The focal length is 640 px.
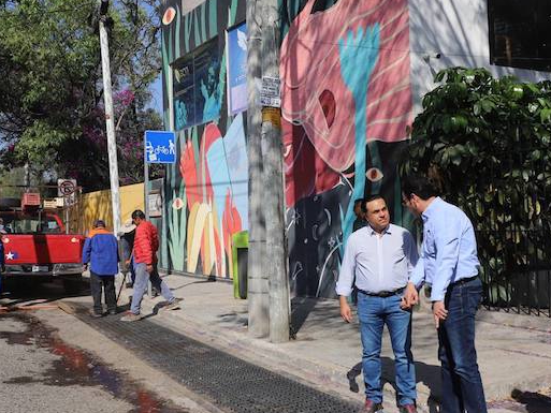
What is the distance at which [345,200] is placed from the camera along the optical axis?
1115 cm

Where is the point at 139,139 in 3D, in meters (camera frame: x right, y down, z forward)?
(-6.25, -3.05, 29.27)

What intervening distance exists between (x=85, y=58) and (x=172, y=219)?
32.4 feet

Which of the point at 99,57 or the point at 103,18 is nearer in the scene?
the point at 103,18

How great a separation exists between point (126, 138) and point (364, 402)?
81.9 ft

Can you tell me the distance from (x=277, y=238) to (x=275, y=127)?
143 cm

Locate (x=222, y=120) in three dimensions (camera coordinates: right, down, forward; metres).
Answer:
(-1.26, -2.05, 15.37)

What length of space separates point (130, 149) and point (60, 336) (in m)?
20.2

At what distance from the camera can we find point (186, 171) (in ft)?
56.9

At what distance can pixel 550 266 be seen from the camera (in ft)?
29.4

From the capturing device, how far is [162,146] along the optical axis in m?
15.2

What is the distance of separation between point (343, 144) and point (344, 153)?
0.60 ft

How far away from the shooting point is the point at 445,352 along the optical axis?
4602 mm

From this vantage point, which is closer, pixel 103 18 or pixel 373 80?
pixel 373 80

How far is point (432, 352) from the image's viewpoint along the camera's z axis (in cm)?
706

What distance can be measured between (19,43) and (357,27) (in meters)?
15.6

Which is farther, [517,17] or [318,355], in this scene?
[517,17]

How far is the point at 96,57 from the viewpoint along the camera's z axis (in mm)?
24590

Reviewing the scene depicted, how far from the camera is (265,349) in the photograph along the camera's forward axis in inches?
305

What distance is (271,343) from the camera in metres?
7.93

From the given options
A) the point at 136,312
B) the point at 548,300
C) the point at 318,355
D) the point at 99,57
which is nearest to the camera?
the point at 318,355

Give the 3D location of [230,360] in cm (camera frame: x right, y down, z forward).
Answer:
(-53, 180, 749)

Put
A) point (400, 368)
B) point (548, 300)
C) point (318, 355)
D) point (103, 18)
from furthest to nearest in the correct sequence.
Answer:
point (103, 18) → point (548, 300) → point (318, 355) → point (400, 368)
